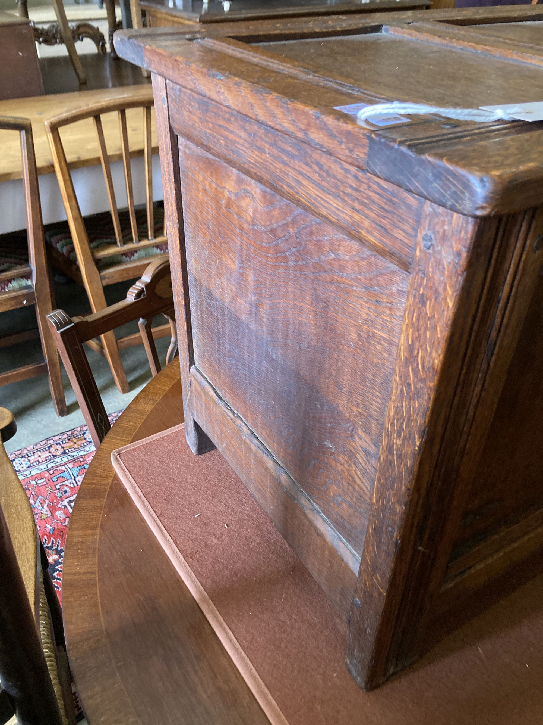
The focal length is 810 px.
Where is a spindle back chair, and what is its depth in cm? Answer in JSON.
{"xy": [121, 236], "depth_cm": 210.0}
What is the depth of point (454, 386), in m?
0.692
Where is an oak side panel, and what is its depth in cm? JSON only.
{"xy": [416, 449], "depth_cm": 72.0}
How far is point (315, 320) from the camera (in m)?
0.811
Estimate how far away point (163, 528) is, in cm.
103.0
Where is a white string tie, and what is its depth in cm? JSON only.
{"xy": [435, 109], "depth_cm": 69.8}
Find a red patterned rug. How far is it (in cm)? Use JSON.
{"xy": [54, 486], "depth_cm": 196.0}
